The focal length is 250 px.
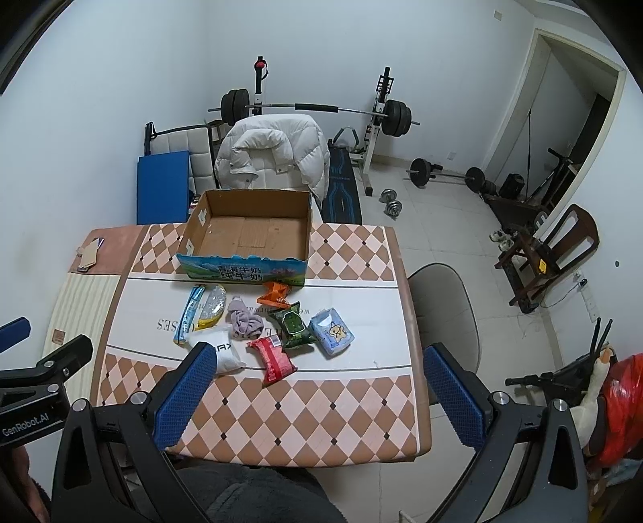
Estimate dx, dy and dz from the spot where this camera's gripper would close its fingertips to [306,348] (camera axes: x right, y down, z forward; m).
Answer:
(-0.030, 0.136, 0.416)

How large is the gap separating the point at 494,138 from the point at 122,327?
129.61 inches

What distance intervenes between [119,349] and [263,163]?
105.4 centimetres

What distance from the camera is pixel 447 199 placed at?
2140 mm

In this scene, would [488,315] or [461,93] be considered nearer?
[488,315]

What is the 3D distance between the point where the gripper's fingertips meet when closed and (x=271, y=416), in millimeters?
428

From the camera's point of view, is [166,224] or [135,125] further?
[135,125]

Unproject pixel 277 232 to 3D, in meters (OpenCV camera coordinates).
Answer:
(-0.124, -0.119, 0.722)

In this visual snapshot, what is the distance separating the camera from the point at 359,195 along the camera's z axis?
6.497 feet

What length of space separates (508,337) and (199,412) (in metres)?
1.83

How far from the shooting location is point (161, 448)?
0.06 metres

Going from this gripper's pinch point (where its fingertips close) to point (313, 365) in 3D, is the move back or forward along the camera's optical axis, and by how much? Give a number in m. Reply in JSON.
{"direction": "forward", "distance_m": 0.396}

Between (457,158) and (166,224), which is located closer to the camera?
(166,224)

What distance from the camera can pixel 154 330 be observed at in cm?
51.9

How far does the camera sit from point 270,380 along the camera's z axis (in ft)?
1.56

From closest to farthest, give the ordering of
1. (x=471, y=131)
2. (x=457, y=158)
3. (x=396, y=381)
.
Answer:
(x=396, y=381), (x=471, y=131), (x=457, y=158)

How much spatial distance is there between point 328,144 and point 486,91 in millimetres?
1736

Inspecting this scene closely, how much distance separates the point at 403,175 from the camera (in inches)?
89.67

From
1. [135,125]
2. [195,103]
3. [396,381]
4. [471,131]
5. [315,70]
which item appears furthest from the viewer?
[471,131]

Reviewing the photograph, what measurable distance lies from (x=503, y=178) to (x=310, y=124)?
266.0 centimetres

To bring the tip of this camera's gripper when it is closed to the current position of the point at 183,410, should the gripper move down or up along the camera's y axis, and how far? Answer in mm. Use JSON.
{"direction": "down", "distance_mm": 18}

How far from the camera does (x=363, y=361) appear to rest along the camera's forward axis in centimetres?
53.8

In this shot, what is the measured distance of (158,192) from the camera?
1.00 meters

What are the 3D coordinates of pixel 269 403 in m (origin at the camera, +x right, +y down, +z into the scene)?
(-0.105, 0.276, 0.466)

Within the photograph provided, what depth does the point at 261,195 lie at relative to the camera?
0.69 meters

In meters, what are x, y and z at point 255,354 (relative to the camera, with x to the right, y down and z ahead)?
(-0.145, 0.184, 0.526)

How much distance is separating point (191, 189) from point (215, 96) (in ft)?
3.81
